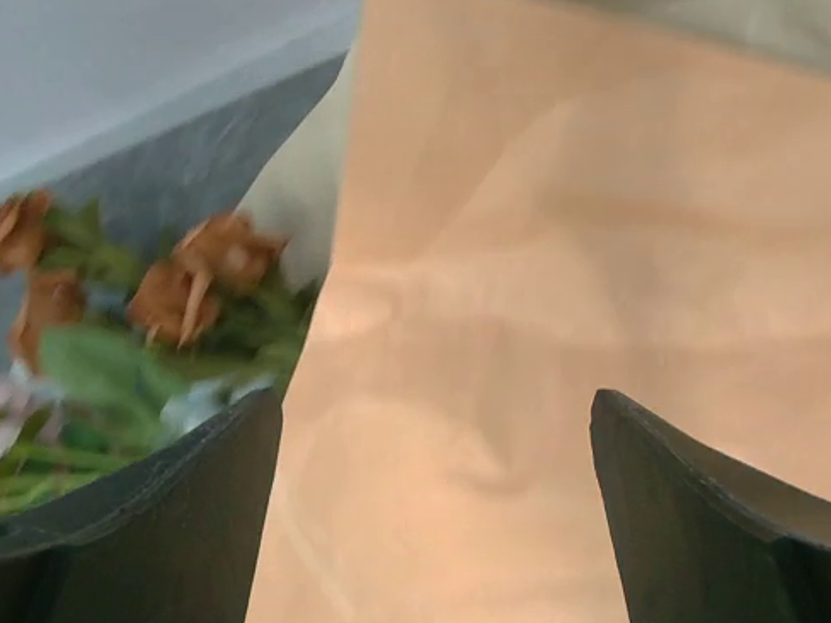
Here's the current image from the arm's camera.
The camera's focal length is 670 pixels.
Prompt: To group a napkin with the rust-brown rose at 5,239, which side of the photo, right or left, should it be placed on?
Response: Left.

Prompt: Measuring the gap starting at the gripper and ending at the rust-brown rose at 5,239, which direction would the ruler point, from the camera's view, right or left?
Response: Left.

